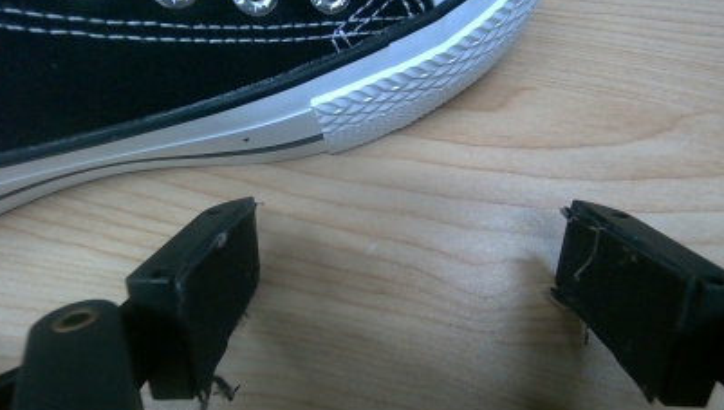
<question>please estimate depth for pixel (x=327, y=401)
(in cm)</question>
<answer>roughly 9.0 cm</answer>
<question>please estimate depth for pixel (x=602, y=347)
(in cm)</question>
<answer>roughly 9.5 cm</answer>
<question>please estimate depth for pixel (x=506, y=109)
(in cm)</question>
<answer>roughly 13.0 cm</answer>
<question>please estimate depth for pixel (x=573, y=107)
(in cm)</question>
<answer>roughly 13.0 cm</answer>
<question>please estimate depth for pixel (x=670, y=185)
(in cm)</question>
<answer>roughly 11.6 cm</answer>
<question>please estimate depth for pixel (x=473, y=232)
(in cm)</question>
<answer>roughly 10.9 cm</answer>
